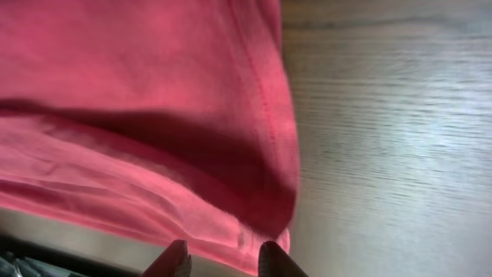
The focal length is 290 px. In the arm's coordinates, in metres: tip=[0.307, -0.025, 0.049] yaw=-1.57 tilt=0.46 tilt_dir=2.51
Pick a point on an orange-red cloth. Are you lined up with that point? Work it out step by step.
Orange-red cloth: pixel (121, 130)
Where the gripper would land: (254, 153)
Gap right in the image ≈ -0.067 m
Gap up in the image ≈ -0.003 m
Image right, in the arm's axes = (cos(yaw), sin(yaw)) = (cos(-1.57), sin(-1.57)) = (0.001, -1.000)
Image up, in the arm's axes = (-sin(yaw), cos(yaw)) = (1.000, 0.001)
Move = gap right × image right + gap up × image up = -0.067 × (0.001, -1.000) + (-0.003) × (1.000, 0.001) = (-0.003, 0.067) m
New position = tip + move = (0.307, -0.025) + (-0.003, 0.067) = (0.304, 0.042) m
Length of the move = √((-0.003)² + 0.067²) = 0.067 m
Lined up (within 0.02 m)? 0.067 ≥ 0.02, so no
